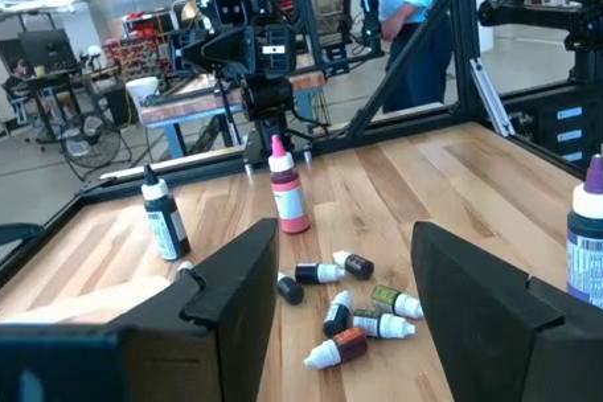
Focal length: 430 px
How far forward until the jaws are level with the bottle at (595, 217)? A rough figure will do.
About 16 cm, forward only.
left or right of the gripper, the bottle at (595, 217)?
Right.
